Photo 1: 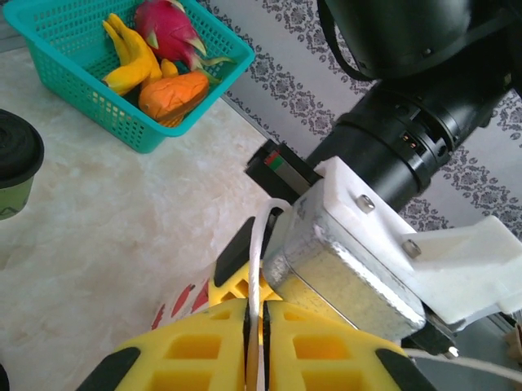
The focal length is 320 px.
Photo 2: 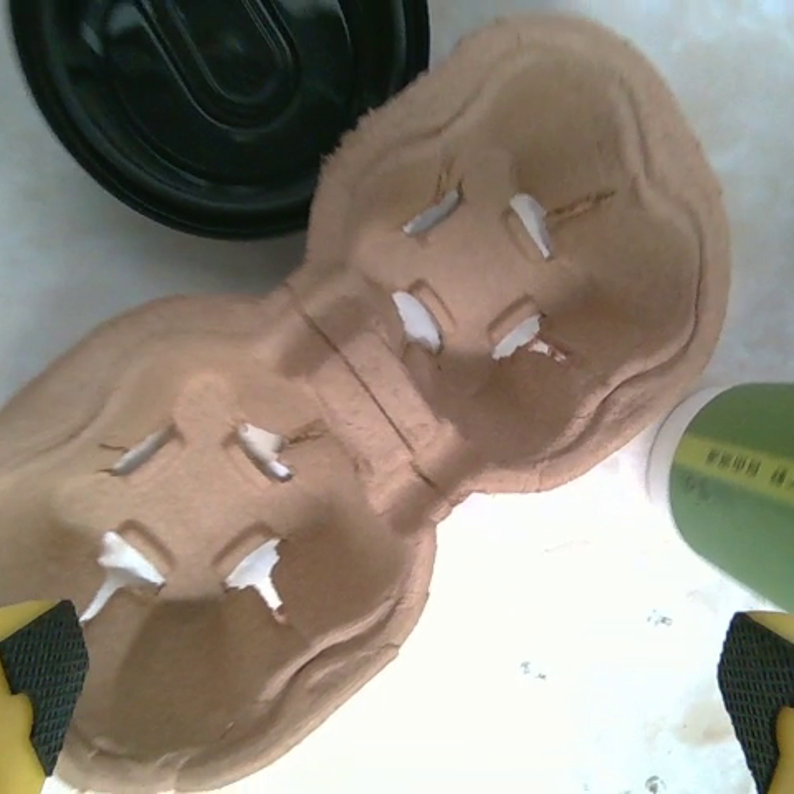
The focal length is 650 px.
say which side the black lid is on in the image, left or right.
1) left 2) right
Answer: 1) left
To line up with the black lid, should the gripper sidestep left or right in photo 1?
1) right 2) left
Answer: 2) left
